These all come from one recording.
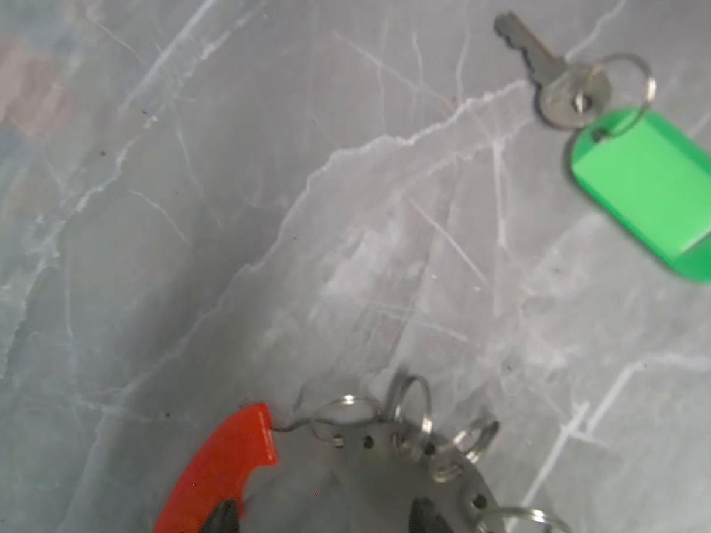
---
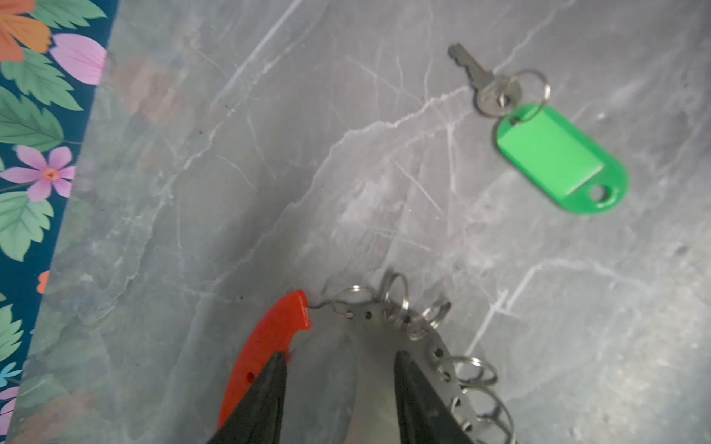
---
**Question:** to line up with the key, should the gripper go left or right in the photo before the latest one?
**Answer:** Right

